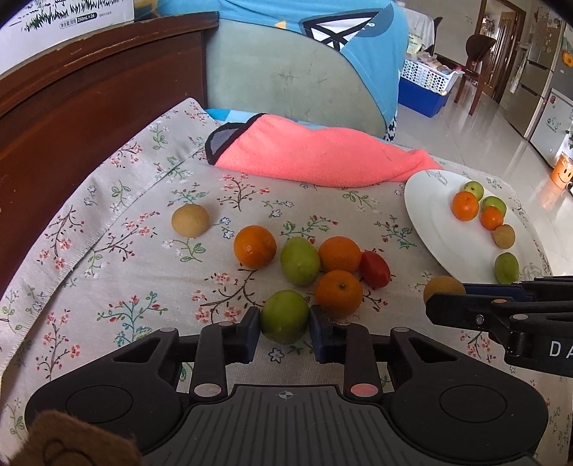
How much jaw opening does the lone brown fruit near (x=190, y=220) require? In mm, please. Around 31 mm, I'd say.
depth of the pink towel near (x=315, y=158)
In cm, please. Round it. 27 cm.
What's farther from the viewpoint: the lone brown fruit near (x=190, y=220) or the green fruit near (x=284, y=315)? The lone brown fruit is the farther one.
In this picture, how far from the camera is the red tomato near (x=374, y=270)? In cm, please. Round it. It's 19 cm away.
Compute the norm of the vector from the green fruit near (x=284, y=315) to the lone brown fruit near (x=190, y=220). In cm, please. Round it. Around 11 cm, point to point.
